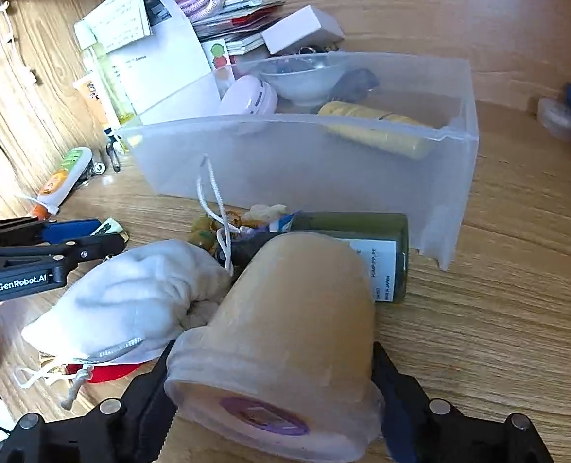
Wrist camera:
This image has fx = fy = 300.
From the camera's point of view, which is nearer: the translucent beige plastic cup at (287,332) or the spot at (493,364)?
translucent beige plastic cup at (287,332)

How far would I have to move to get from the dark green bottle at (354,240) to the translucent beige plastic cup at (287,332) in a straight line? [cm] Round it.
6

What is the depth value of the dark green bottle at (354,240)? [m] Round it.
0.12

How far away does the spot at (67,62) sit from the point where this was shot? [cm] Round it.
32

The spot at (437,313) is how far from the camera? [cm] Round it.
13

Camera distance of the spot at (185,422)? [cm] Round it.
11

